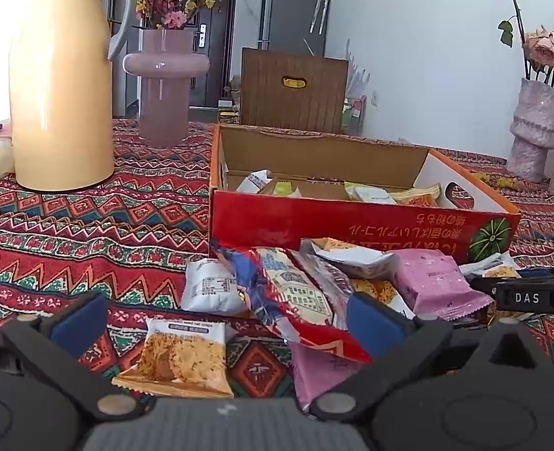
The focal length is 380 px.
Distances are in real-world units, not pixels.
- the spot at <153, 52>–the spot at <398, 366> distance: 60.2 cm
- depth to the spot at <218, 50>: 444.5 cm
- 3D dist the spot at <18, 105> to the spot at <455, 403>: 47.3 cm
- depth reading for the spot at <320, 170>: 52.9 cm
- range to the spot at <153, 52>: 54.0 cm
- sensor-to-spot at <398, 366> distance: 7.5 cm
